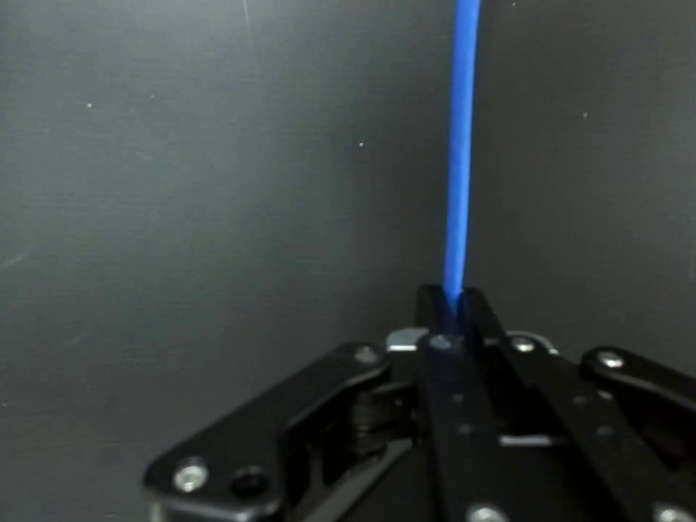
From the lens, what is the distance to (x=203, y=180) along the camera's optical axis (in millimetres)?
201

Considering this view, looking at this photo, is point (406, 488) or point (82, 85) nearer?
point (406, 488)

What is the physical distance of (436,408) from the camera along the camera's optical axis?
0.312ft

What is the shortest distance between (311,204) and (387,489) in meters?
0.135

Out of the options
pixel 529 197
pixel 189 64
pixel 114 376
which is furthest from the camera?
pixel 114 376

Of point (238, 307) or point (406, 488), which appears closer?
point (406, 488)

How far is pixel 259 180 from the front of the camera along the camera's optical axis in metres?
0.202

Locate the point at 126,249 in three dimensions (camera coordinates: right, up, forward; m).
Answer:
(-0.087, 0.004, 0.210)

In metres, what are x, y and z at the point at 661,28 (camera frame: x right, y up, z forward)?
(0.110, 0.082, 0.186)

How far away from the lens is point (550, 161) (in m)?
0.202

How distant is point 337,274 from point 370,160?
0.048 metres

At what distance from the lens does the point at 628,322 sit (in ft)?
0.754

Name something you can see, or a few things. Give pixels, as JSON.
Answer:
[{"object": "cable", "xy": [460, 160]}]

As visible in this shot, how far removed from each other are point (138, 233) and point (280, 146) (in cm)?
6.6

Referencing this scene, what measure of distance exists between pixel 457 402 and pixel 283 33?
0.141 m

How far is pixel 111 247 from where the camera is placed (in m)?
0.210

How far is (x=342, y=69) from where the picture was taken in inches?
7.40

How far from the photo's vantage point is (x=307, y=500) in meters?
0.102
